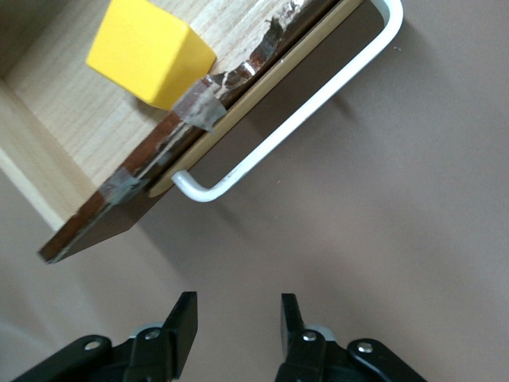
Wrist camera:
<question>If you scatter-plot the objects' pixel coordinates on matplotlib's default y-up axes without inverting them, which of the block located at (145, 49) or the handle is plotted higher?</question>
<answer>the handle</answer>
<question>If the arm must approach the handle from the side without crossing over the block located at (145, 49) in the image, should it come from the left or right?</question>
<answer>right</answer>
<question>Someone behind the camera has a finger on the block located at (145, 49). Should I tell them to slide it left or right to reach the handle?</question>
<answer>right</answer>
